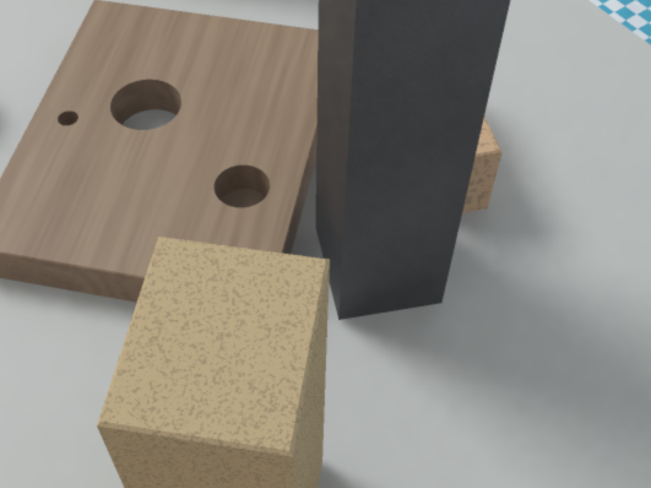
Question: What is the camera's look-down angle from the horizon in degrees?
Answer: ~53 degrees.

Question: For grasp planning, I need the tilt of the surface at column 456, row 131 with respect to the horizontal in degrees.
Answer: ~90 degrees.

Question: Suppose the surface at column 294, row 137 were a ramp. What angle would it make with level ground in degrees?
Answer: ~0 degrees.

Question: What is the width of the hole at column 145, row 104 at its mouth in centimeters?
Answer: ~2.9 centimetres.

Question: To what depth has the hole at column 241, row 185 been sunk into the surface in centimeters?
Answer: ~1.4 centimetres.

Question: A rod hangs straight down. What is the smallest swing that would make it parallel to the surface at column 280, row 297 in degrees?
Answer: ~90 degrees.

